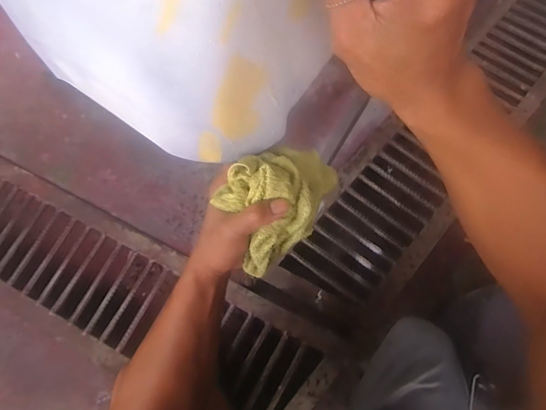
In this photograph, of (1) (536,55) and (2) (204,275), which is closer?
(2) (204,275)

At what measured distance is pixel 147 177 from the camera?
104.4cm

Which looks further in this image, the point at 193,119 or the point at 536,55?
the point at 536,55

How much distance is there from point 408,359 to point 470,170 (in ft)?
1.52

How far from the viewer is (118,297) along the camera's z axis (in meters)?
0.97

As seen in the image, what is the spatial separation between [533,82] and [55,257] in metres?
1.48

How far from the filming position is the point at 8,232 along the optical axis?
3.439ft

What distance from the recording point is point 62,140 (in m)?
1.10

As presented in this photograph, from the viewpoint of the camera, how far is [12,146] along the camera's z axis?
110.3 cm

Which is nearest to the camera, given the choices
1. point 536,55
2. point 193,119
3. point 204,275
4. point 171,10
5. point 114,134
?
point 171,10

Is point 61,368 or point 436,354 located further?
point 61,368

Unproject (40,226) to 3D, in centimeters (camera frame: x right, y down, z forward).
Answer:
(-64.7, 5.9, 104.2)

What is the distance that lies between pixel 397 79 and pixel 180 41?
146 millimetres

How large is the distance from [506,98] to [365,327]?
31.24 inches

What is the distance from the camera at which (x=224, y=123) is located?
31.5cm

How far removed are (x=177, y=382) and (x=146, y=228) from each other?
0.67 metres

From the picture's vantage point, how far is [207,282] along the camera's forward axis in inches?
15.26

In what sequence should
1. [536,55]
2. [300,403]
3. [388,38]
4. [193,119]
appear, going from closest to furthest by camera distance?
[388,38], [193,119], [300,403], [536,55]

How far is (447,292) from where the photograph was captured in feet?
2.86

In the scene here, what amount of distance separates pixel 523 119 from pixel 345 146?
20.85 inches

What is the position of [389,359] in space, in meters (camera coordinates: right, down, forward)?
(0.200, 0.266, 0.643)

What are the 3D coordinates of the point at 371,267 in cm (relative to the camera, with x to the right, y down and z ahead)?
(25.0, 16.1, 95.5)

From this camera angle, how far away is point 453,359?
627mm
